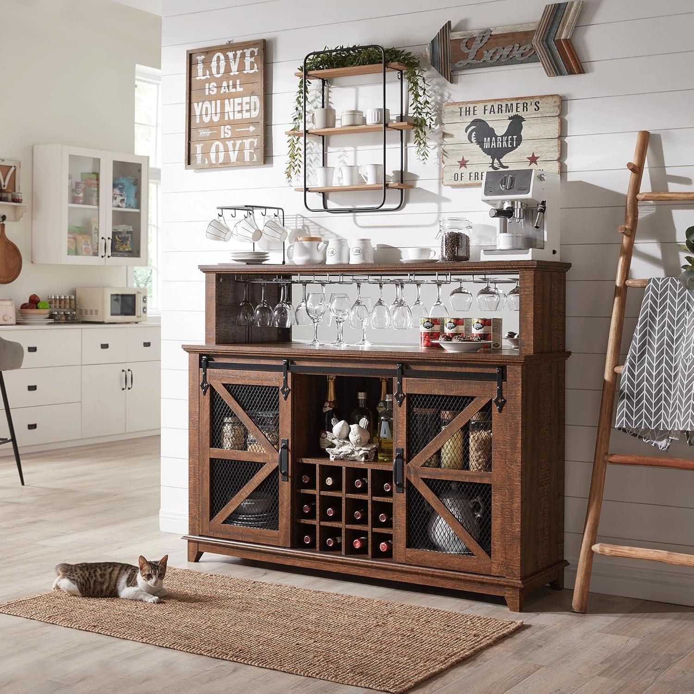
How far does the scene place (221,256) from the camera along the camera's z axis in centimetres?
461

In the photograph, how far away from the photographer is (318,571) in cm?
406

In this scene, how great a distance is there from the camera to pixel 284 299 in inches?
173

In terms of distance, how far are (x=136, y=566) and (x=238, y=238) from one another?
1.52m

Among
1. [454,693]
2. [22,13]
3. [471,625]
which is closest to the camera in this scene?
[454,693]

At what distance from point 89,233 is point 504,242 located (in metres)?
4.55

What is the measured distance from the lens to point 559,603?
3639 millimetres

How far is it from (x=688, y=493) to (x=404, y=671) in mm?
1430

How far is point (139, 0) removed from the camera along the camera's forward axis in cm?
610

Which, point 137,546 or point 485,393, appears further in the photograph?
point 137,546

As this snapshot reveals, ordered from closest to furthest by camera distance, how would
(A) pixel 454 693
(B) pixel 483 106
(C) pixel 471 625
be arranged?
(A) pixel 454 693
(C) pixel 471 625
(B) pixel 483 106

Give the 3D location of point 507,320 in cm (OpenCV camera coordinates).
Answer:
(65, -11, 391)

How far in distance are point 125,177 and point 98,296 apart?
0.97 metres

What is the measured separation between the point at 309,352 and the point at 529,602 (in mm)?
1272

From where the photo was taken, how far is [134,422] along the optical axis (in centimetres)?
771

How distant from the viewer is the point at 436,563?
364 cm

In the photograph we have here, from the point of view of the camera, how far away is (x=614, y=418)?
379cm

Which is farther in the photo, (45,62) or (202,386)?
(45,62)

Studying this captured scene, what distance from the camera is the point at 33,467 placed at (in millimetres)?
6352

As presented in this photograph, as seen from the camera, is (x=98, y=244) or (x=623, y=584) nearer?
(x=623, y=584)

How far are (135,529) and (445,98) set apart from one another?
2.50 metres

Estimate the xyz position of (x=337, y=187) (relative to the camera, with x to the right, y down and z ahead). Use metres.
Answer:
(-0.04, -0.69, 4.22)

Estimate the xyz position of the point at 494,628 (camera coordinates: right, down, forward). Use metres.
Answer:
(0.49, 0.95, 3.26)
